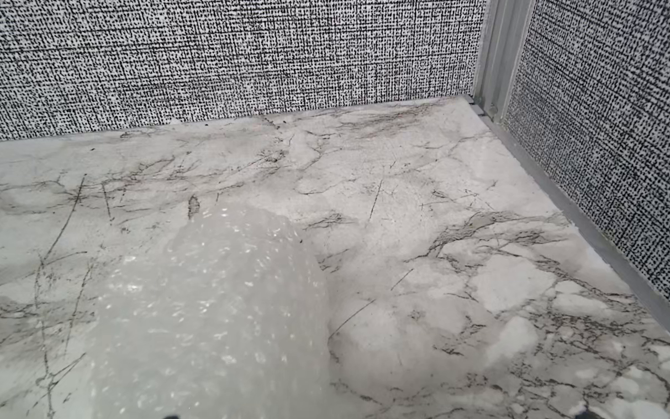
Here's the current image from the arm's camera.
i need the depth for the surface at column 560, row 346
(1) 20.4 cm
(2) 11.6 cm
1
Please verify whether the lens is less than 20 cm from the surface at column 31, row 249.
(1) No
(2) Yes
1
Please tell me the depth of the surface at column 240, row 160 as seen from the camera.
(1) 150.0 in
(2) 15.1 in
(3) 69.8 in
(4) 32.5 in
2
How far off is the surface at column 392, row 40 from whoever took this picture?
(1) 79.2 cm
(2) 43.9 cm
2
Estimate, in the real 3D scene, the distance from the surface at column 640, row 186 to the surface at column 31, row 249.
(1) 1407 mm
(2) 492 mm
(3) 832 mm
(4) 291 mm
2
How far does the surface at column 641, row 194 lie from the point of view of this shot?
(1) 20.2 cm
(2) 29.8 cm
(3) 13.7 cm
2
